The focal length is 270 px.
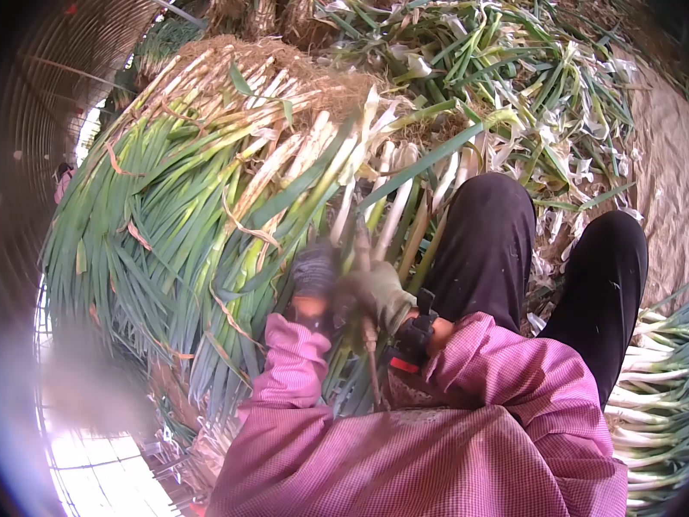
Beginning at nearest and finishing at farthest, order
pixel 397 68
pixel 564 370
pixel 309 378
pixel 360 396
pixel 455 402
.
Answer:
pixel 564 370 → pixel 455 402 → pixel 309 378 → pixel 360 396 → pixel 397 68

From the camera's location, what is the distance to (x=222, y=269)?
1.788 ft

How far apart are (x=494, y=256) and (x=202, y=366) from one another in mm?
652

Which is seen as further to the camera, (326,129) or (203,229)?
(203,229)

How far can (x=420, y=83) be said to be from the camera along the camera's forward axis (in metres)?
0.651

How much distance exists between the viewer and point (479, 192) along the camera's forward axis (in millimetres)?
295

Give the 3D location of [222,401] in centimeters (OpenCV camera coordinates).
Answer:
(-31.2, 36.4, 55.0)

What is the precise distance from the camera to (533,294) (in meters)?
0.612

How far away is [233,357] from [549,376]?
1.866 feet

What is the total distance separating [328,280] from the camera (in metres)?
0.428

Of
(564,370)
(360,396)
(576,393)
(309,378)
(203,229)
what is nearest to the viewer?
(576,393)

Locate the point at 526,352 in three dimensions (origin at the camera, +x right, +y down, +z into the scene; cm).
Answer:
(21.1, 11.2, 24.2)

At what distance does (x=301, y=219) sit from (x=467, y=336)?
364 millimetres

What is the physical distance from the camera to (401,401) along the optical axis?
344mm

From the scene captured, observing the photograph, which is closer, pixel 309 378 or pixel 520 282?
pixel 520 282

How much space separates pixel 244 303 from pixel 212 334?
0.372 feet

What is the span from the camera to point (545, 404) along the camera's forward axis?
7.00 inches

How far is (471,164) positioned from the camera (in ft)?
1.310

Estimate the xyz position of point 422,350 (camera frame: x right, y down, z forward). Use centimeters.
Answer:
(9.5, 11.5, 30.3)

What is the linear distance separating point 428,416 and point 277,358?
23.4cm

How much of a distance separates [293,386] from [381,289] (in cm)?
19.7

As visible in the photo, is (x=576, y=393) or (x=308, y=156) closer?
(x=576, y=393)

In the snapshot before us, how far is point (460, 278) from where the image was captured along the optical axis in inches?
12.45
